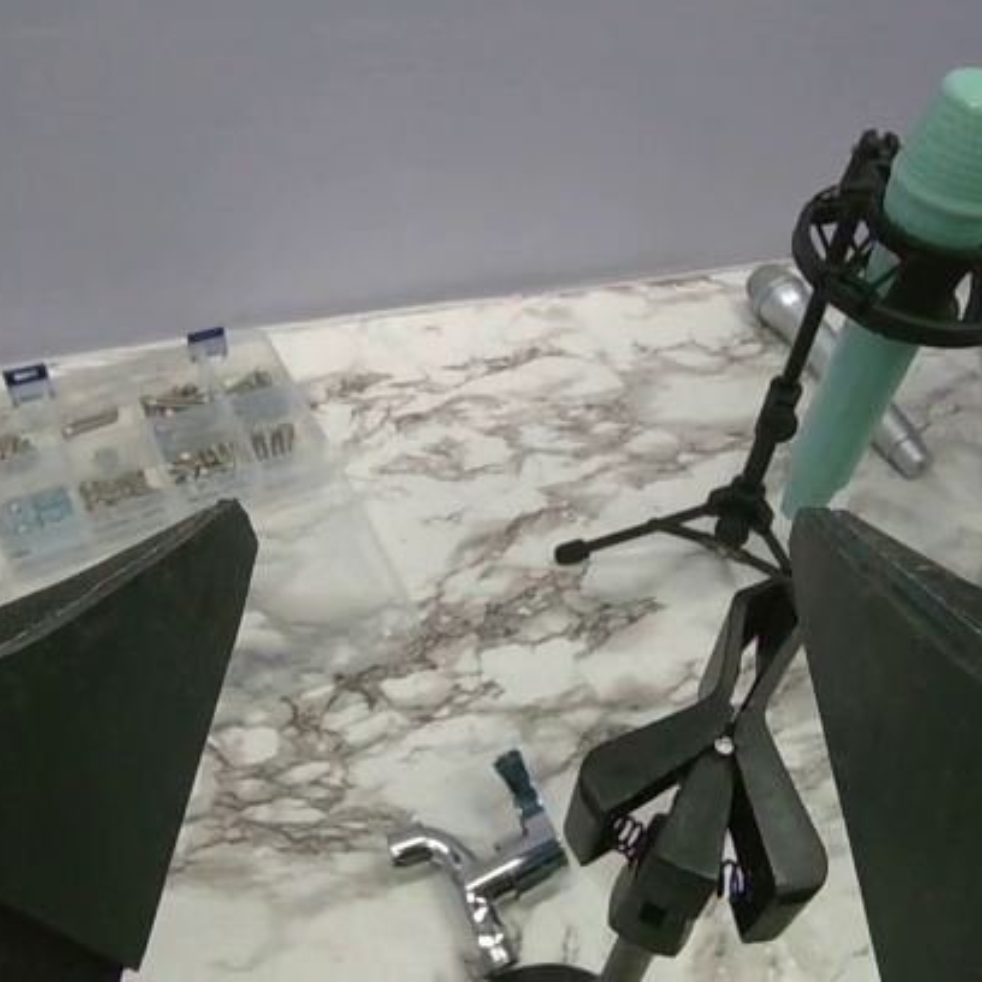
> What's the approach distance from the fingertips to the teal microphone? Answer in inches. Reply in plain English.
Something like 7.7 inches.
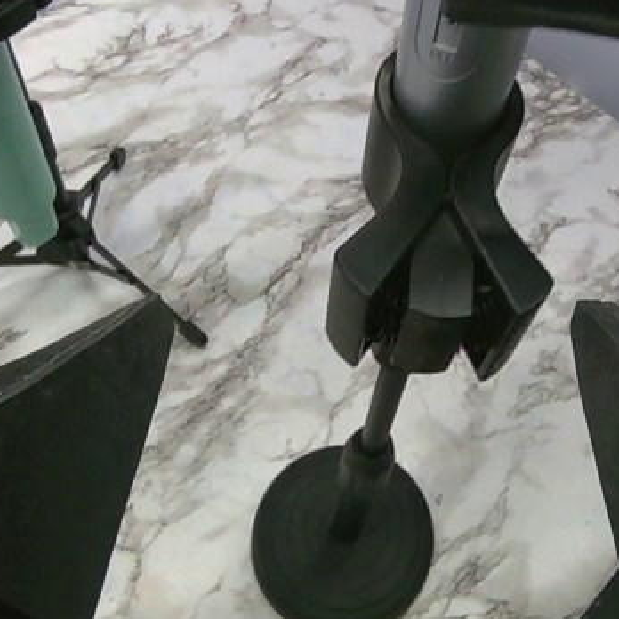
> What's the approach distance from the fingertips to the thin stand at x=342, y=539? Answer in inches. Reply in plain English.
Something like 1.6 inches.
